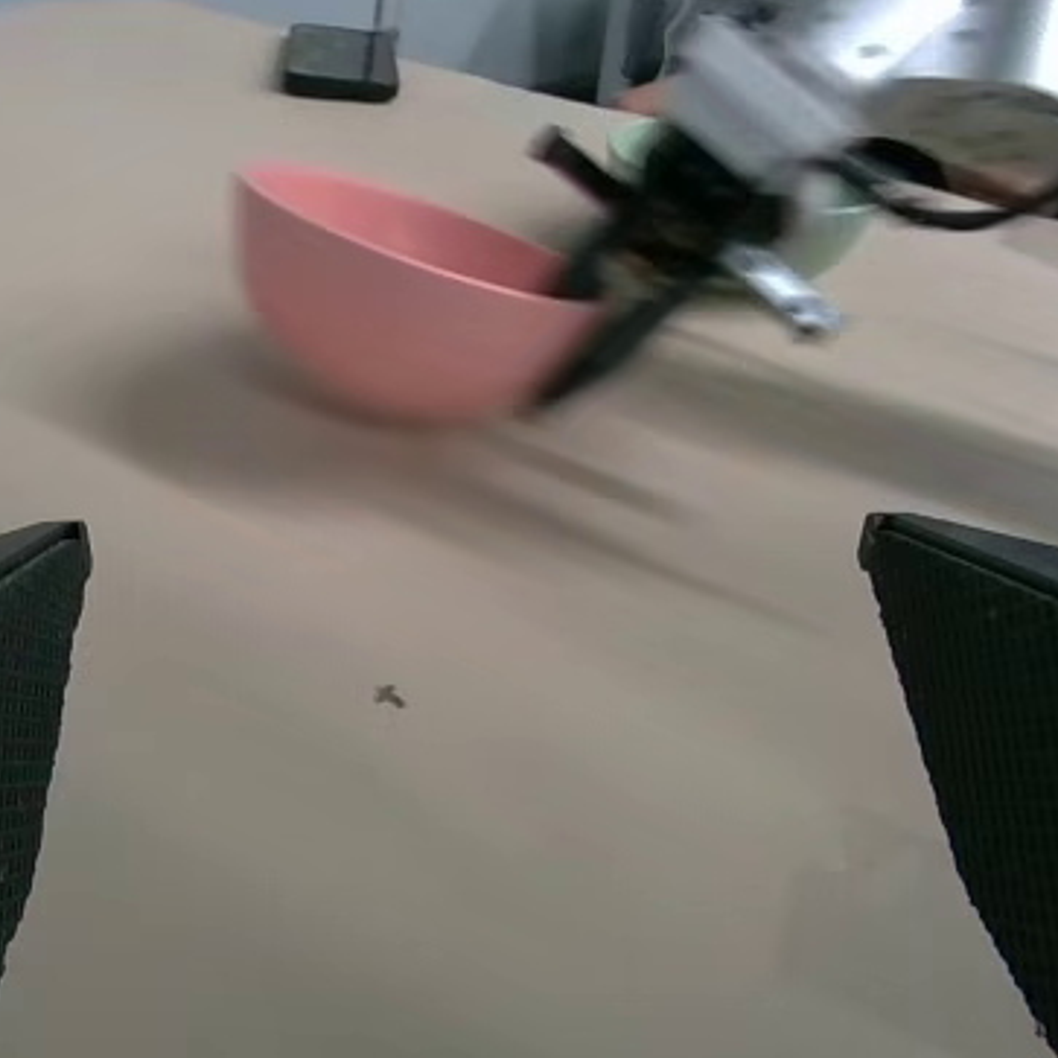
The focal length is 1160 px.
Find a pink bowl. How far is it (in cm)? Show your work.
Position in the image: (389, 295)
Opposite edges: (237, 252), (561, 360)
Apparent size = √((561 - 237)² + (360 - 252)²) = 342 px
Physical size ≈ 11.1 cm
Depth = focal length · physical size / apparent size = 1160 · 11.1 / 342 = 37.6 cm
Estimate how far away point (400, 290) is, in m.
0.344
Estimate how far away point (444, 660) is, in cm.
30.9
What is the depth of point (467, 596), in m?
0.333
